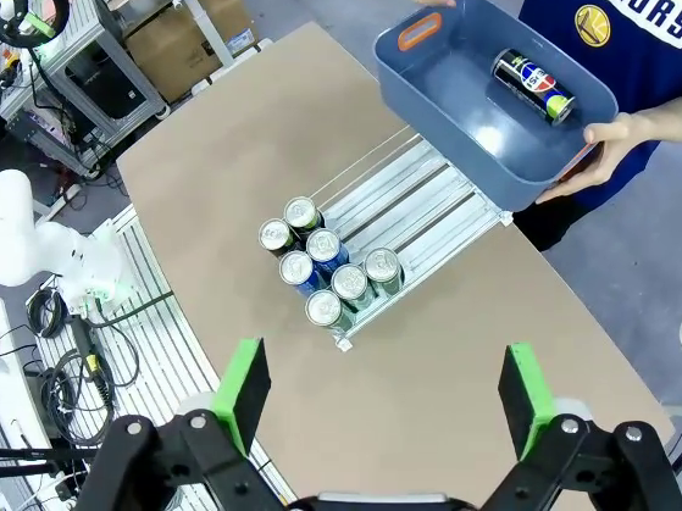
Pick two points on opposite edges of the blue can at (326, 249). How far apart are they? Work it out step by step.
Physical size ~ 5.1 cm
Edge pixels: (313, 261), (339, 239)
Apparent size = sqrt((339 - 313)**2 + (261 - 239)**2) = 34 px
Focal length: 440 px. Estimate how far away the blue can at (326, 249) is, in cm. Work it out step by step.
Depth = focal length * physical size / apparent size = 440 * 5.1 / 34 = 66.0 cm
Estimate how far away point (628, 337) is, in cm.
151.3
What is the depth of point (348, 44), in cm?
203.0
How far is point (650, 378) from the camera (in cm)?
145.0
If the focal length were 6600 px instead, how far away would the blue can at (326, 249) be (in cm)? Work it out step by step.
Depth = focal length * physical size / apparent size = 6600 * 5.1 / 34 = 990.0 cm
